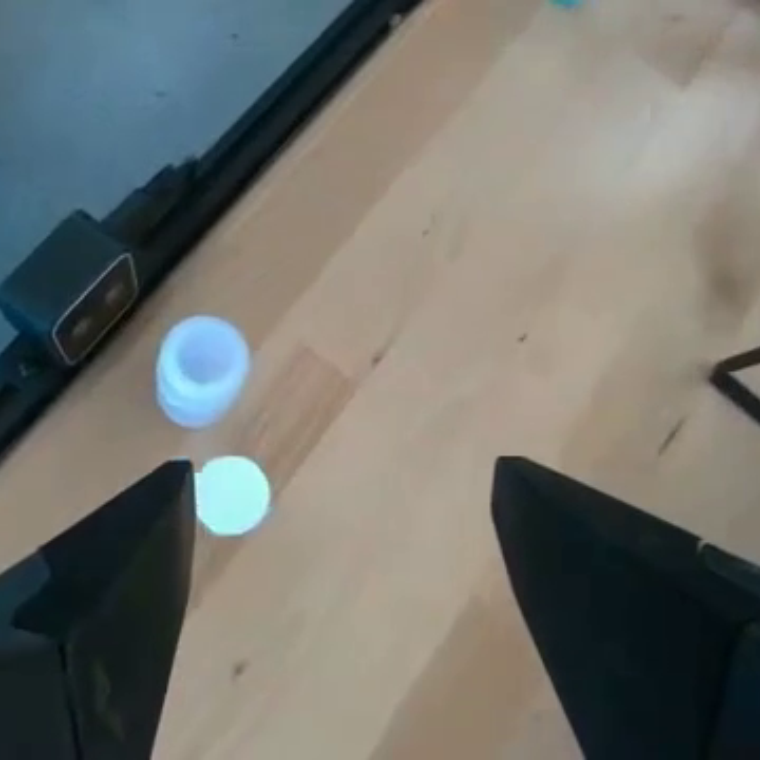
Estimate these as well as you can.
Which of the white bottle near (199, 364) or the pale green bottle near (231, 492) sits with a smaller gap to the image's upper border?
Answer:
the white bottle
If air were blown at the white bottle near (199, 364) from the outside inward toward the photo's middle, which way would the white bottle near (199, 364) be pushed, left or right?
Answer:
right
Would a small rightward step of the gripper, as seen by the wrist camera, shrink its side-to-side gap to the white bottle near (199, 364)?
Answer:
no
